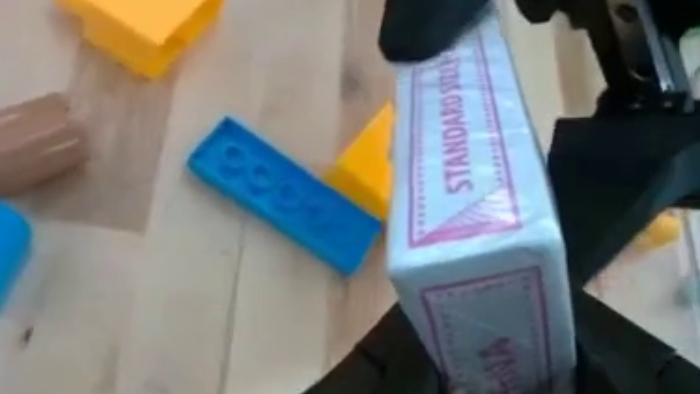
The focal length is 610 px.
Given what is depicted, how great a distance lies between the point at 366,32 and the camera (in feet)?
1.305

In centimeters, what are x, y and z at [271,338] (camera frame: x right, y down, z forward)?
(-3.5, 6.6, 29.0)

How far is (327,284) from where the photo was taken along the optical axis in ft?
1.021

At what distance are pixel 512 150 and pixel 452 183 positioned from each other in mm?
10

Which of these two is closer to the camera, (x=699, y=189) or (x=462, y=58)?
(x=462, y=58)

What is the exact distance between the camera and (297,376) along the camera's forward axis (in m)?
0.287

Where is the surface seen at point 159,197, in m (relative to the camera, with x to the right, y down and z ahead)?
(-0.088, 0.000, 0.300)

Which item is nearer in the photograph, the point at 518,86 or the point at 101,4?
the point at 518,86

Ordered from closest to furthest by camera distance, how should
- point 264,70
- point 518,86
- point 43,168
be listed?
point 518,86
point 43,168
point 264,70

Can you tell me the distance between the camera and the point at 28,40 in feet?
1.021

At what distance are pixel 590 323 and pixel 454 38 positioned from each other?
58mm

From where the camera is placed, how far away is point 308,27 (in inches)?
14.98

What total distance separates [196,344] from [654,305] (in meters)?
0.297

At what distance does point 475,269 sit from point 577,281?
0.087 meters

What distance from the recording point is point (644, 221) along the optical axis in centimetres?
14.9

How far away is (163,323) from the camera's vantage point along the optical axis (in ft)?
0.908

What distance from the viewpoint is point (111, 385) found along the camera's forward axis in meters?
0.260
